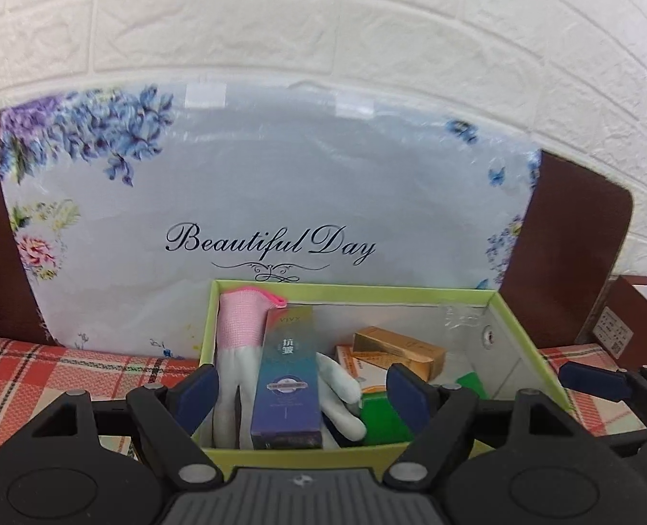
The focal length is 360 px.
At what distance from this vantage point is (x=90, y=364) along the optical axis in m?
0.294

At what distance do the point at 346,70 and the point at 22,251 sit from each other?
328 millimetres

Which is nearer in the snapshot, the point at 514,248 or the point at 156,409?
the point at 156,409

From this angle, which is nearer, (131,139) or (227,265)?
(131,139)

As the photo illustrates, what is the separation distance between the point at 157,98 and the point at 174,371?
247 mm

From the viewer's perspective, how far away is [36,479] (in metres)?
0.041

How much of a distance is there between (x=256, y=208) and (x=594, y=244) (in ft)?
1.302

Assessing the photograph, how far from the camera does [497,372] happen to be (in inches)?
12.58

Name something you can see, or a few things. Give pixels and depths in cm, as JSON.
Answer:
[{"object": "green box", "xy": [528, 342], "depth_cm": 28.1}, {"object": "glove", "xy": [240, 342], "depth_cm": 26.5}, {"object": "purple carton", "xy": [288, 380], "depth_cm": 21.9}]

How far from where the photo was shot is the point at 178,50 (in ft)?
0.725

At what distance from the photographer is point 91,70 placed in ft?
0.693

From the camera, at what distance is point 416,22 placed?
23.5cm

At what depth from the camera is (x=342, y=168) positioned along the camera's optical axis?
26.7 cm

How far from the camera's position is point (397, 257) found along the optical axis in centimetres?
31.4

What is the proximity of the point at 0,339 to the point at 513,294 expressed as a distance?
1.994ft

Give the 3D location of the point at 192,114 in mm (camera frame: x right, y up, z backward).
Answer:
(-91, 107, -228)

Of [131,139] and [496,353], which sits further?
[496,353]

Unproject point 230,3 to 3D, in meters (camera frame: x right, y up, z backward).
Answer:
(-0.065, 0.196, -0.209)
